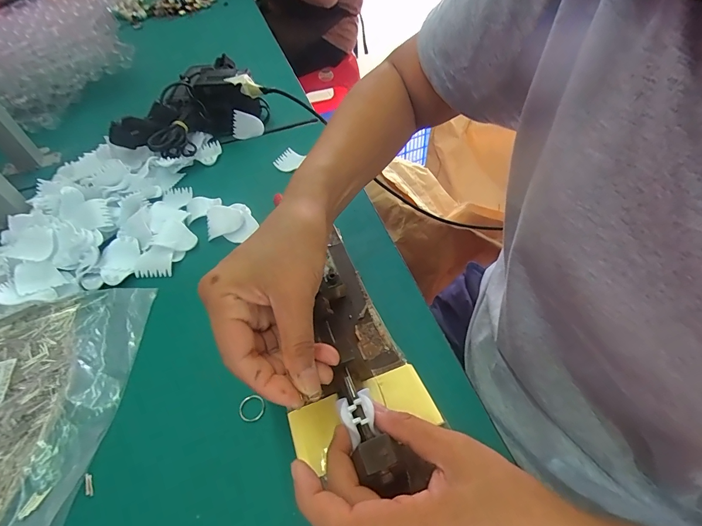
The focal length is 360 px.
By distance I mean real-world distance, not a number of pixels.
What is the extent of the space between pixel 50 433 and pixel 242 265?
0.229 m

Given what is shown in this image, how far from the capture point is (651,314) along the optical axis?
20.0cm

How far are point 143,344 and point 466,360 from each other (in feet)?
1.125

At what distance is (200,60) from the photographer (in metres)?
1.293

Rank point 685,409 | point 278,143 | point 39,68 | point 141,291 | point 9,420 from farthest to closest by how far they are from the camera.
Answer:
point 39,68
point 278,143
point 141,291
point 9,420
point 685,409

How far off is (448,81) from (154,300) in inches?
13.71

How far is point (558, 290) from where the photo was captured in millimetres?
251

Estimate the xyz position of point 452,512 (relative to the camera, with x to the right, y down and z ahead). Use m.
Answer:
(0.051, 0.125, 0.179)

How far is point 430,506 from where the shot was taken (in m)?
0.180

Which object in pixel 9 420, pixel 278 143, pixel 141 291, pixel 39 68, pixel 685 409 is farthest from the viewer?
pixel 39 68

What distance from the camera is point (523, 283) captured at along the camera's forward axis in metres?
0.286

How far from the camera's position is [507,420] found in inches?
14.07

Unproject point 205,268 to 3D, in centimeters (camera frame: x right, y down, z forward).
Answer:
(-16.0, 0.6, 39.5)

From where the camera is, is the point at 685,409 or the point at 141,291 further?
the point at 141,291

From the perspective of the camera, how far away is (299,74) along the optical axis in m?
1.339

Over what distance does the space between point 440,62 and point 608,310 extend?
0.759 ft

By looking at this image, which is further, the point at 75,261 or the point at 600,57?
the point at 75,261

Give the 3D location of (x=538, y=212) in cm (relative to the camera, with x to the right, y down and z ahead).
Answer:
(12.7, -3.4, 24.2)

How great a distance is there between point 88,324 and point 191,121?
316mm

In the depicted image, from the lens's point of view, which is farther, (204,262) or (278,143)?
(278,143)

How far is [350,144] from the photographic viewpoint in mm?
285

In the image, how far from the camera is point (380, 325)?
1.057 ft

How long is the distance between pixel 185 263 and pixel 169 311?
2.36 inches
